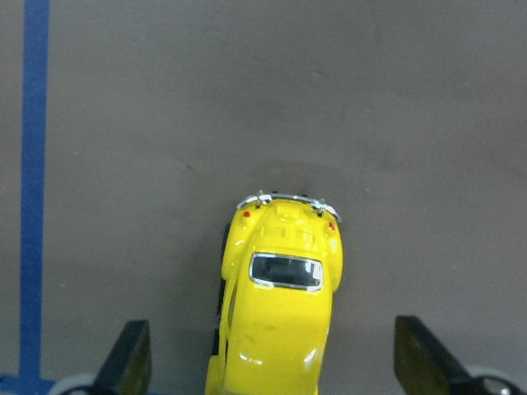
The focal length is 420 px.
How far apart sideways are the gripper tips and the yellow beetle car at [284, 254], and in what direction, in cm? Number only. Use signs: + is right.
0.4

